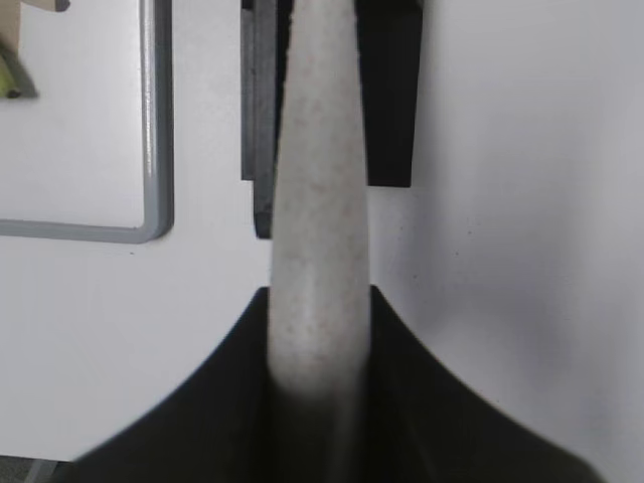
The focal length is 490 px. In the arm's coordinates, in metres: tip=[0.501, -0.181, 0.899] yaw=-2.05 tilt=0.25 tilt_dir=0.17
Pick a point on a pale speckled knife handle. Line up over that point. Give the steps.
Pale speckled knife handle: pixel (320, 201)
Going straight down, the gripper lands at: (319, 326)
Error right in the image ~ 0.004 m
Error up in the image ~ 0.037 m
Image right, in the arm's axes = (cos(yaw), sin(yaw)) = (cos(-2.05), sin(-2.05)) = (-0.461, -0.887)
Image up, in the arm's axes = (-sin(yaw), cos(yaw)) = (0.887, -0.461)
Move = error right * image right + error up * image up = 0.004 * (-0.461, -0.887) + 0.037 * (0.887, -0.461) = (0.031, -0.021) m
Target = tip + move = (0.501, -0.181) + (0.031, -0.021) = (0.532, -0.202) m
Distance to move = sqrt(0.031**2 + (-0.021)**2) = 0.037 m
Lined up already (within 0.02 m)? 0.037 >= 0.02, so no
